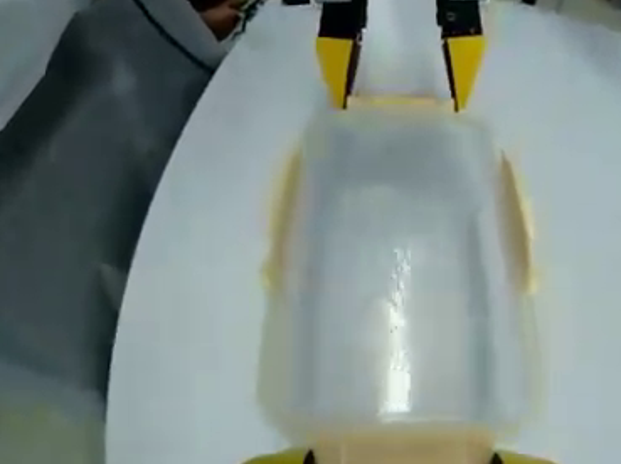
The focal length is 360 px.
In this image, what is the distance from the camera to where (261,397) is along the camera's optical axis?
18.7cm

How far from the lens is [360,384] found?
0.566ft

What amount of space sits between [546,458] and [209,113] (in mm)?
402

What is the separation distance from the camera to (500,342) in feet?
0.578

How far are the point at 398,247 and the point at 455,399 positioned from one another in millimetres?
95

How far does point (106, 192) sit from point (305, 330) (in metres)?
0.226

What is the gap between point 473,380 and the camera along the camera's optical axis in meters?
0.167

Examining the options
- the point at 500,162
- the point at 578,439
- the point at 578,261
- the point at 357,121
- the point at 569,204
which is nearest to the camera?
the point at 578,439

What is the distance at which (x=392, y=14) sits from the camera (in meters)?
0.435

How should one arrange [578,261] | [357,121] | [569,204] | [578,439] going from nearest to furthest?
[578,439] < [578,261] < [569,204] < [357,121]

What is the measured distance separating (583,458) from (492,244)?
5.91 inches

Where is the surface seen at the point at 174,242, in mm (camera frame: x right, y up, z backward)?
(-106, -4, -261)

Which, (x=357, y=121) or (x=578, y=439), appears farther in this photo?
(x=357, y=121)

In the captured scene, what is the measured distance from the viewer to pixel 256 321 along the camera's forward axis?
213 mm

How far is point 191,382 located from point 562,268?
25.5cm

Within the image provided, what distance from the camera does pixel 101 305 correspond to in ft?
0.807

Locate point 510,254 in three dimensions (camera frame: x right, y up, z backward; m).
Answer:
(0.129, -0.012, -0.205)

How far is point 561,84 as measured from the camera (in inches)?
12.21

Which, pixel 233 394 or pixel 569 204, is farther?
pixel 569 204

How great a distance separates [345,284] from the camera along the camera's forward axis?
20.1 cm

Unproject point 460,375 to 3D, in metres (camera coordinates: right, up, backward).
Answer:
(0.080, -0.078, -0.169)

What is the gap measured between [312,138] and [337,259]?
4.97 inches

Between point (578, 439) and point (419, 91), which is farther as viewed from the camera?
point (419, 91)
